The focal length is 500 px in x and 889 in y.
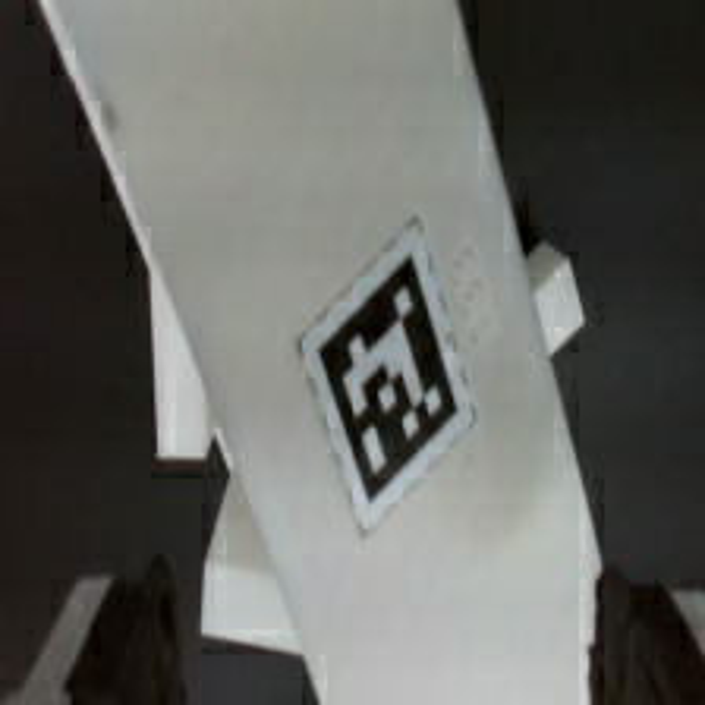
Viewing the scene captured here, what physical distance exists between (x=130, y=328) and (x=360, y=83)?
20.7 cm

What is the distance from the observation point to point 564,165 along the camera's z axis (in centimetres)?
26.2

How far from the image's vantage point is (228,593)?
0.134 metres

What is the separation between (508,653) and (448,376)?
0.120ft

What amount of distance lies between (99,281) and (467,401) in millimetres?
218

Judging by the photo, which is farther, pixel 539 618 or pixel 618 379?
pixel 618 379

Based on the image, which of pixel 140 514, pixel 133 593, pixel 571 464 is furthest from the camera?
pixel 140 514

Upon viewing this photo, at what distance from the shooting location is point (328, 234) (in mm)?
86

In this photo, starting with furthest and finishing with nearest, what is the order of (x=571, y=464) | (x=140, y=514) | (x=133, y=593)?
(x=140, y=514) → (x=571, y=464) → (x=133, y=593)

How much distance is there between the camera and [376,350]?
90mm

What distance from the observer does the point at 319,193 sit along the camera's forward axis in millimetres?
85

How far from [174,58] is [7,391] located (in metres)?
0.233

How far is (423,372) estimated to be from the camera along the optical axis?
0.303 feet

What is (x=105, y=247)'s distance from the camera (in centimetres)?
24.7

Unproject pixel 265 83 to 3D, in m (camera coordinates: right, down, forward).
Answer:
(-0.015, -0.024, 0.082)

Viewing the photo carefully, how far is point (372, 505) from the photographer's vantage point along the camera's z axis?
0.308 ft

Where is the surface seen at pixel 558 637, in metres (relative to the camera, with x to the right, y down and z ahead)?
(0.042, 0.034, 0.104)

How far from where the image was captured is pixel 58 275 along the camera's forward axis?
24.8 cm

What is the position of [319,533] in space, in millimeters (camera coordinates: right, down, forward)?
(-7, 20, 93)

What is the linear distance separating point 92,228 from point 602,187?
26.2cm

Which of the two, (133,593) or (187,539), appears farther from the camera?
(187,539)

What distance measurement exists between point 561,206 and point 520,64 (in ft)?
0.158

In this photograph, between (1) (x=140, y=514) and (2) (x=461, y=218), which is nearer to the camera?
(2) (x=461, y=218)
